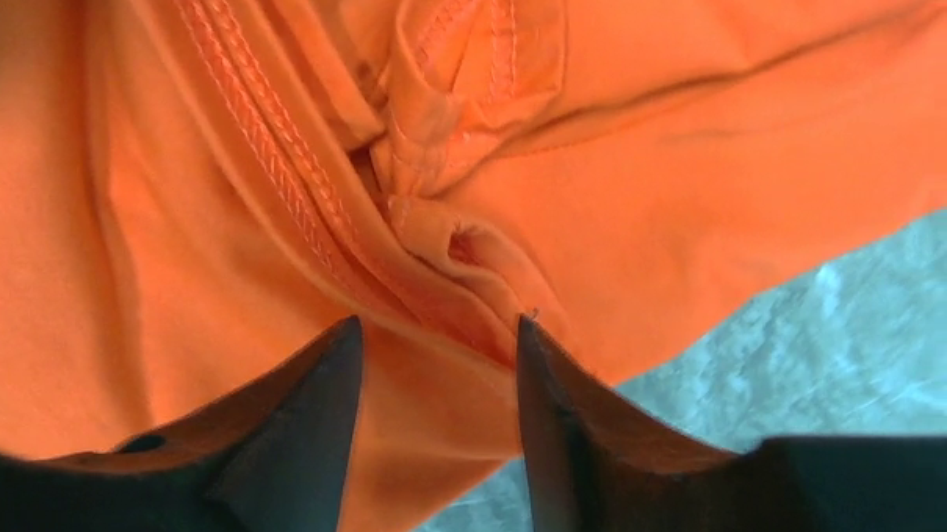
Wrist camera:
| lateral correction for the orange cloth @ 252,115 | Left. |
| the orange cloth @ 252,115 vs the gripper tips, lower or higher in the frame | Higher. |
